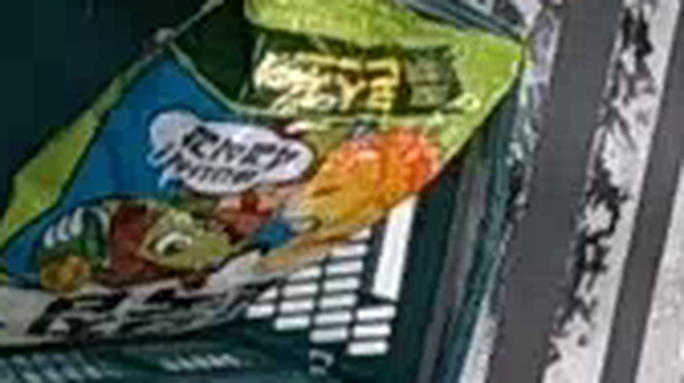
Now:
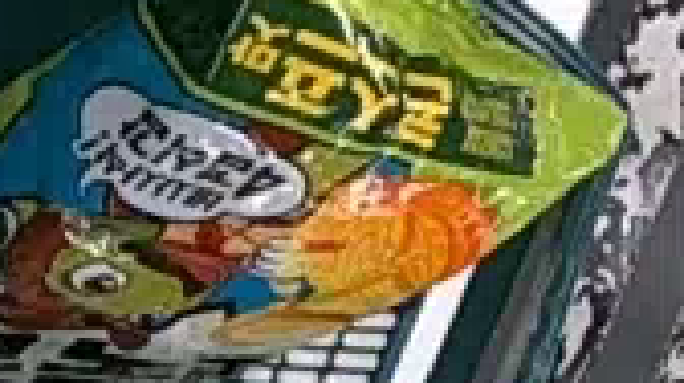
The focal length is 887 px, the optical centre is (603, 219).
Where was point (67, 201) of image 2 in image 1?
[150, 195]
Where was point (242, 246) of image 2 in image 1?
[271, 203]
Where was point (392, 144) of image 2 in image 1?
[365, 112]
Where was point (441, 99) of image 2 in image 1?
[392, 74]
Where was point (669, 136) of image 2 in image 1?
[548, 1]
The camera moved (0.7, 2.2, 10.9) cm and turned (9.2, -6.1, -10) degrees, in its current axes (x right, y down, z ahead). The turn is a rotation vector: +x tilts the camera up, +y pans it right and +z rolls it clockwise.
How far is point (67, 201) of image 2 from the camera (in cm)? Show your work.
In image 1: (150, 195)
Lens distortion: small
With the camera's turn undone = (150, 195) rotated by (-9.2, 6.1, 10) degrees = (261, 268)
Shift in x = 261 - 67 = 194 px
Pixels from centre = 261 - 603 = -342 px
Depth = (focal length * move right - pixels from centre * move ahead) / shift = (887 * 0.7 - (-342) * 10.9) / 194 = (620.9 - (-3727.8)) / 194 = 4348.7 / 194 = 22.4 cm
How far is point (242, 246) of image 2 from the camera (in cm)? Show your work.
In image 1: (271, 203)
Lens distortion: small
With the camera's turn undone = (271, 203) rotated by (-9.2, 6.1, 10) degrees = (369, 296)
Shift in x = 369 - 242 = 127 px
Pixels from centre = 369 - 603 = -234 px
Depth = (focal length * move right - pixels from centre * move ahead) / shift = (887 * 0.7 - (-234) * 10.9) / 127 = (620.9 - (-2550.6)) / 127 = 3171.5 / 127 = 25.0 cm
